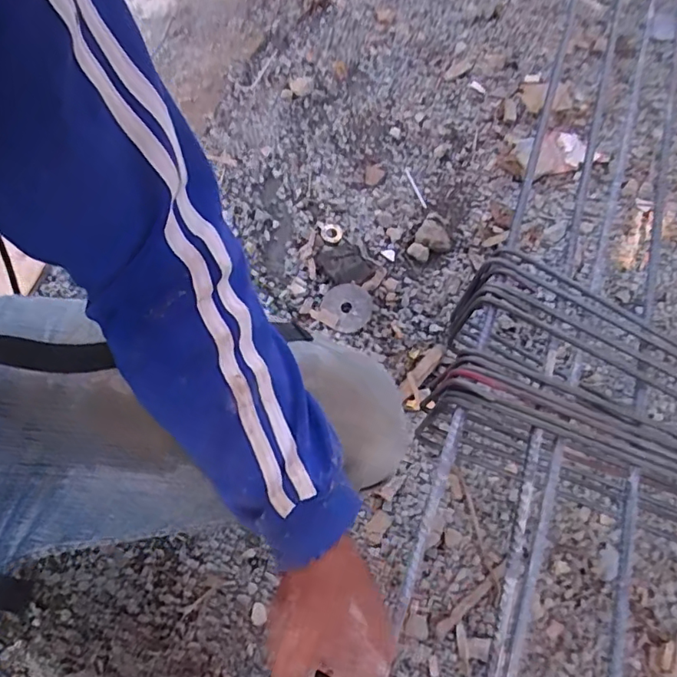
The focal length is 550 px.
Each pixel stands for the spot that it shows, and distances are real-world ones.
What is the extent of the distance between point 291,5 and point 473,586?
3.161ft

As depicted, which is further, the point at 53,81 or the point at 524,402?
the point at 524,402

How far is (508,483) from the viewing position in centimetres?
69.5

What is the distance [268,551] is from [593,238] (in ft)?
2.23

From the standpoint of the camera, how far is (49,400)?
0.37 meters

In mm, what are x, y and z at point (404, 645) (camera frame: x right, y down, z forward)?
(71, 332, 588)

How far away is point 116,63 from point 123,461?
24.3 centimetres

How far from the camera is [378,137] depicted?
0.92m

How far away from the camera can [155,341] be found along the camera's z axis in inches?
12.71

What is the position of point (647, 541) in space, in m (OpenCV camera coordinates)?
(0.372, 0.245, 0.667)

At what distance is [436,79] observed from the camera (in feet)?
3.23

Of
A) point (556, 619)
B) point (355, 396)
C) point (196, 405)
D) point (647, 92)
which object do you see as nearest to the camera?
point (196, 405)

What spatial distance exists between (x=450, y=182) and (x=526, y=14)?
1.389ft

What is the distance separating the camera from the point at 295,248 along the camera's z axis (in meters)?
0.80

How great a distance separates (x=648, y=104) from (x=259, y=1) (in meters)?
0.73

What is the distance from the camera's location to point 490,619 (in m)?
0.61

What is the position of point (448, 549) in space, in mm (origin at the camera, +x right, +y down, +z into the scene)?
(128, 248, 641)

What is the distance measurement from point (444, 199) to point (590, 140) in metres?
0.31

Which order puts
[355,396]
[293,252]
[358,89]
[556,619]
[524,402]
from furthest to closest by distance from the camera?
[358,89] → [293,252] → [556,619] → [524,402] → [355,396]

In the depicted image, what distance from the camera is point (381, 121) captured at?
93.6 centimetres

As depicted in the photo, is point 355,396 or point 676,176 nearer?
point 355,396

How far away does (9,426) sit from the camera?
1.187 feet
